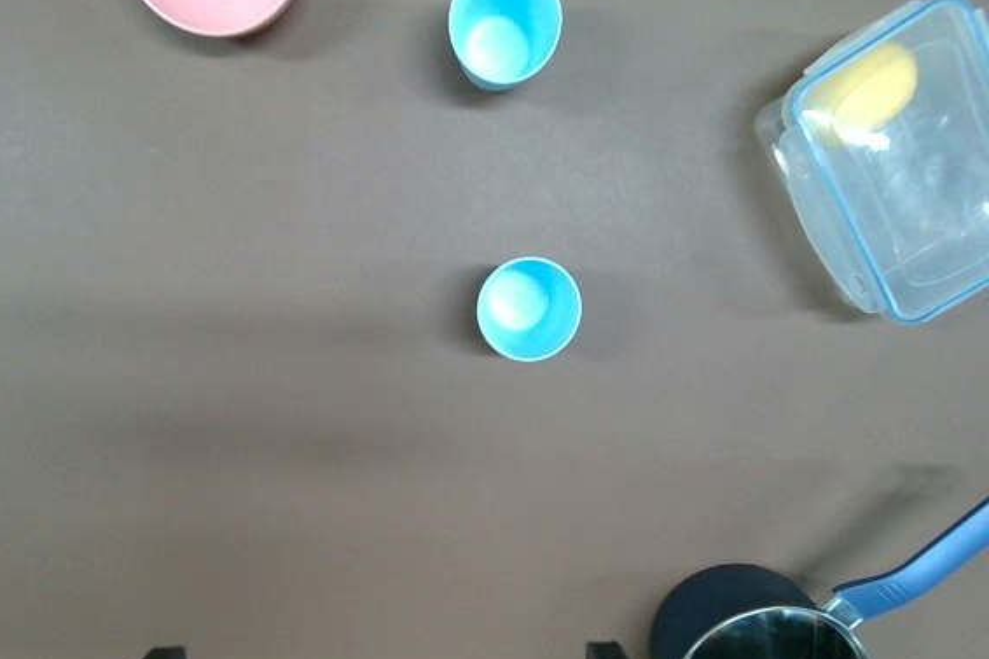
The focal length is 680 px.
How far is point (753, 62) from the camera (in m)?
0.530
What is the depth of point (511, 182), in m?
0.556
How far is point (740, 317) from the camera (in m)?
0.578
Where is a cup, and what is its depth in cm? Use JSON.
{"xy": [505, 27], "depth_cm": 52.3}
